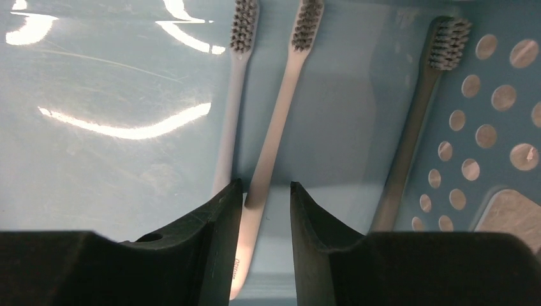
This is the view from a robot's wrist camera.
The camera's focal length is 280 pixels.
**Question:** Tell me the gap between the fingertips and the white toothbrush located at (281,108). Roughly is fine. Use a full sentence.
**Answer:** The distance separating the white toothbrush located at (281,108) from the fingertips is 4 cm.

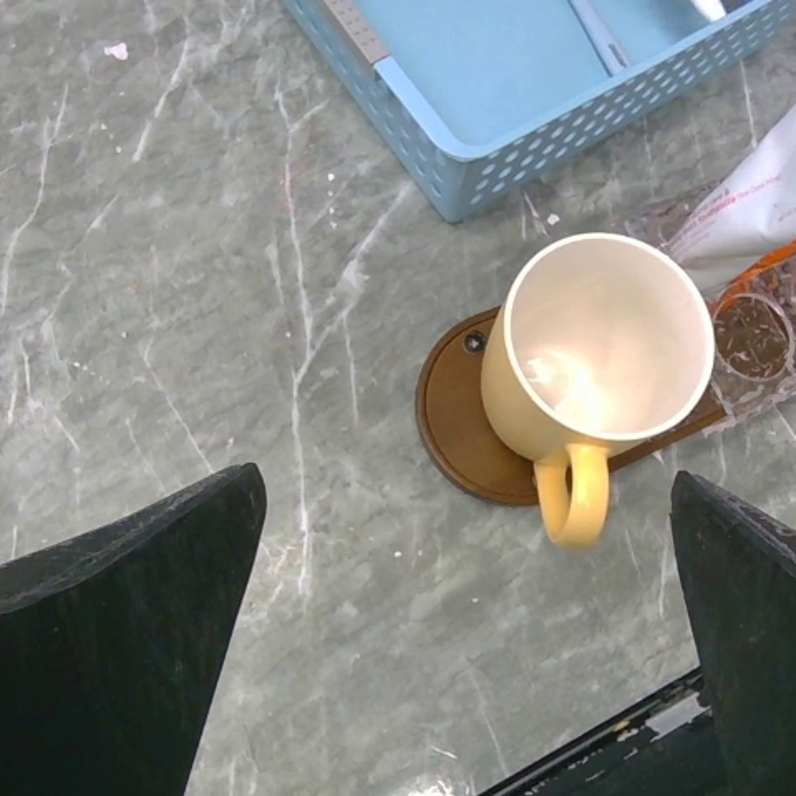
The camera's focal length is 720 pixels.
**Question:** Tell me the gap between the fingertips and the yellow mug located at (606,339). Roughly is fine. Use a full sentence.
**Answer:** The distance separating the yellow mug located at (606,339) from the fingertips is 19 cm.

